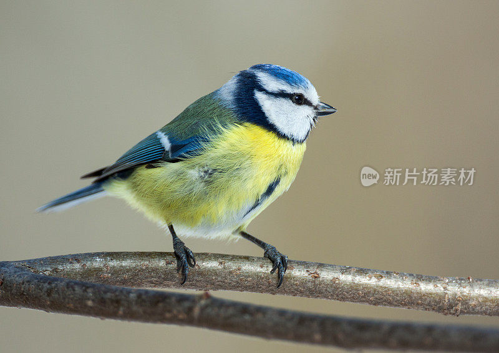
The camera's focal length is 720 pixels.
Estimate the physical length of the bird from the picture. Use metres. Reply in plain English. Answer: Physically, the bird is about 0.106 m in length.
